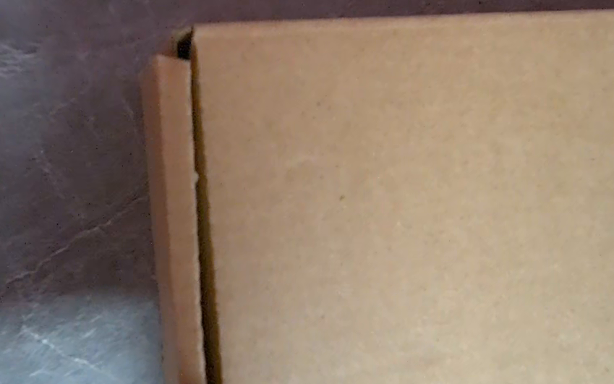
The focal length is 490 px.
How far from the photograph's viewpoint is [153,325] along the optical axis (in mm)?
128

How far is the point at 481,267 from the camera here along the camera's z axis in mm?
123

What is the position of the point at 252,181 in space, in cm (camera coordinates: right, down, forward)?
(-1.1, -0.2, 9.6)

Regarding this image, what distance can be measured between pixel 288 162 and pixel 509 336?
68 millimetres

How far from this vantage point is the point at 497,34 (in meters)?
0.120

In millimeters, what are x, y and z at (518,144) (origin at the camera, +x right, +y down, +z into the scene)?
(46, -10, 124)

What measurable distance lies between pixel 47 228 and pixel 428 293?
9.2cm

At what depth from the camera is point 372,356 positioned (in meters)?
0.112

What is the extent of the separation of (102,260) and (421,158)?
0.081 m

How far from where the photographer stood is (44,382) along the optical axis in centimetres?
11.6

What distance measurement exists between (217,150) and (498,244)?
70 mm

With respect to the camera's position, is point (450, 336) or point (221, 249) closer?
point (221, 249)

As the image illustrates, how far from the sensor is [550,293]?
0.132 m

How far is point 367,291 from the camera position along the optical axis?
4.33 inches

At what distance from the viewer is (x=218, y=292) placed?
0.095 m

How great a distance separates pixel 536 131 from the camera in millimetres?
126

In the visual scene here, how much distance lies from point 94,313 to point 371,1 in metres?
0.115

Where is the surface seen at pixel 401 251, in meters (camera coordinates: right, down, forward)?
(0.019, 0.012, 0.113)

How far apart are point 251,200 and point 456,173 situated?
4.8 centimetres

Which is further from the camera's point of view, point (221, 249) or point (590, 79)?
point (590, 79)

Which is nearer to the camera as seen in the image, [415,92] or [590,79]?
[415,92]
